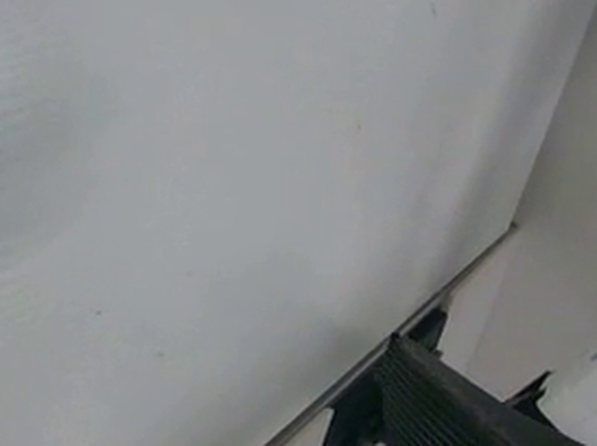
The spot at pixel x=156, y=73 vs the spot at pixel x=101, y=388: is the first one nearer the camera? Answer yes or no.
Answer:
yes
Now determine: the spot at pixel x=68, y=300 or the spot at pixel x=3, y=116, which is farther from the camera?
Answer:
the spot at pixel x=68, y=300
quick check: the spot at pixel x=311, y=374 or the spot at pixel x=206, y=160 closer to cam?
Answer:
the spot at pixel x=206, y=160
